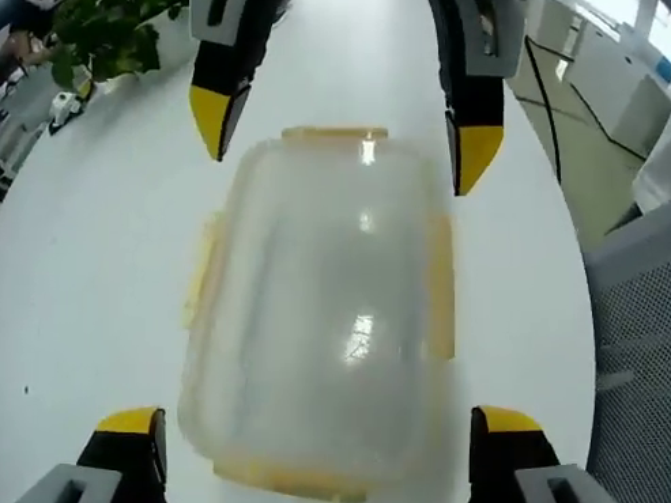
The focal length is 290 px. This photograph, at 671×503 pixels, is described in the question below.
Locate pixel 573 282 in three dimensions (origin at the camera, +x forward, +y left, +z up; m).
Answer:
(0.173, -0.193, -0.019)

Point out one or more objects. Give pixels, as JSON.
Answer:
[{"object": "clear plastic food container", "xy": [324, 301]}, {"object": "white table", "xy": [79, 261]}, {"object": "green plant", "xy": [113, 16]}]

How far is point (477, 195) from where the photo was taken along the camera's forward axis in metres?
0.21

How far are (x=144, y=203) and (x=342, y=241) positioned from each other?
21.1 cm

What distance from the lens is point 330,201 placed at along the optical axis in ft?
0.73

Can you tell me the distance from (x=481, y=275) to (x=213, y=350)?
0.641 feet

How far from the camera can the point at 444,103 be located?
0.27m

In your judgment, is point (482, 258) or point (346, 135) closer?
point (482, 258)

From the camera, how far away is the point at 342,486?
0.439 ft

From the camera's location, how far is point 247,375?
0.558 feet

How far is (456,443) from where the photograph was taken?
0.453 ft

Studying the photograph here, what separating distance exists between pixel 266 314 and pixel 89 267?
0.22 m

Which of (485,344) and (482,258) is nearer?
(485,344)

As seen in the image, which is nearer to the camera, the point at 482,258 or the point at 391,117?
the point at 482,258

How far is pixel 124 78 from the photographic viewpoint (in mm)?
463

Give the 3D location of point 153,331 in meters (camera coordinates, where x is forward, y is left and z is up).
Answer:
(0.189, 0.145, -0.060)

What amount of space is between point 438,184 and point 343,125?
0.355ft

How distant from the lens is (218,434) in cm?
15.3
